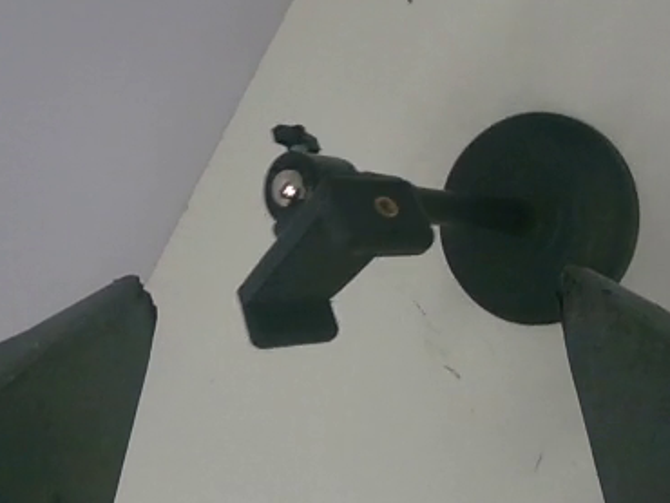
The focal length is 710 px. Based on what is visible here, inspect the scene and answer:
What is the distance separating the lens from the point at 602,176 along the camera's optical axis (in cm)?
33.3

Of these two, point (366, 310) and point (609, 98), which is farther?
point (366, 310)

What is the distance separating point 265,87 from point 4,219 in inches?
8.71

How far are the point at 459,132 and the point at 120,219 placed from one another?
31.9 cm

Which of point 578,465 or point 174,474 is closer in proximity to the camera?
point 578,465

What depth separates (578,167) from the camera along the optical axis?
340mm

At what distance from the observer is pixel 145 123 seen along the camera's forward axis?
545 mm

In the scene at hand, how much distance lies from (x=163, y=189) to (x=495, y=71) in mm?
318

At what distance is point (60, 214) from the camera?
565mm

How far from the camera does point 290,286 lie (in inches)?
9.49

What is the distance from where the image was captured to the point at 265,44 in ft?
1.80

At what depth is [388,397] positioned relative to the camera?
443 millimetres

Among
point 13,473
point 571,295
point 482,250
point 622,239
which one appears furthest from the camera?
point 482,250

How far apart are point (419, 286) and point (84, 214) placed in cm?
29.7

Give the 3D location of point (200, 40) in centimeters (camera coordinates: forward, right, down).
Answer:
(51.9, -10.0, -15.7)

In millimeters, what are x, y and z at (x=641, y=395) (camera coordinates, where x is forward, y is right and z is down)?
(107, 47, 22)

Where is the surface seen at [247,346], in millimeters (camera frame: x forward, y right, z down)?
(548, -66, 71)

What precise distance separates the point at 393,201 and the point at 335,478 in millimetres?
306

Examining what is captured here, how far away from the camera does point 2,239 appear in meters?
0.55

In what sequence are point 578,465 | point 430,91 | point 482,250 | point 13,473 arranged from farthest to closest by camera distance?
point 430,91
point 482,250
point 578,465
point 13,473

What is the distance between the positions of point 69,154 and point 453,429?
0.34m

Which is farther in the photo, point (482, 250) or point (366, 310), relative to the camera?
point (366, 310)

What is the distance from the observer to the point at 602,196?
333mm
